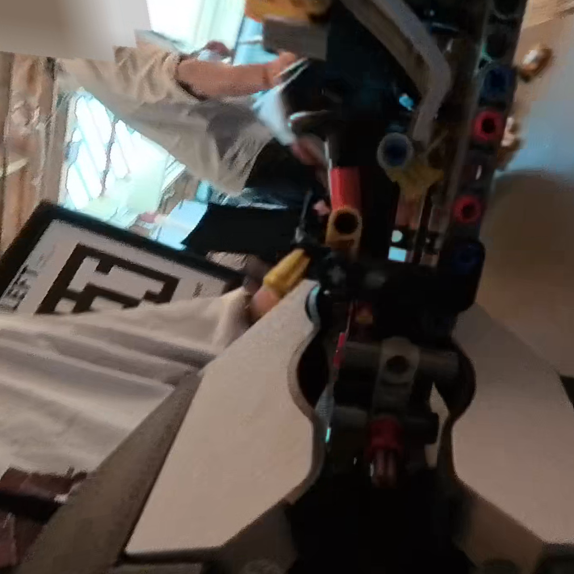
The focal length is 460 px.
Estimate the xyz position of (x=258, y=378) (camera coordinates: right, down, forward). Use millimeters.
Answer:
(-5, 20, 95)

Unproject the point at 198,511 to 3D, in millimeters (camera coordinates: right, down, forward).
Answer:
(-12, 34, 69)

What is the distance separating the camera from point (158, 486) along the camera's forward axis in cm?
7.5

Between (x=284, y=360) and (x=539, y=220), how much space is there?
17.6 centimetres

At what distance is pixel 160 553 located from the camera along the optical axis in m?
0.065

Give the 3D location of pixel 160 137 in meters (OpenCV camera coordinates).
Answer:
(-0.433, -0.538, 1.934)

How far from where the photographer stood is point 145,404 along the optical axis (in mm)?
438

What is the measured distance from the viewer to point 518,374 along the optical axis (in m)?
0.084

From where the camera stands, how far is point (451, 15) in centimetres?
9.2

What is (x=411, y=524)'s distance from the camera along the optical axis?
10.0 cm

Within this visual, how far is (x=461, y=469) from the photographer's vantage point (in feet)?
0.218

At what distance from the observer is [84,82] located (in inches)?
75.89

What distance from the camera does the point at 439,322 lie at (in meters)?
0.101
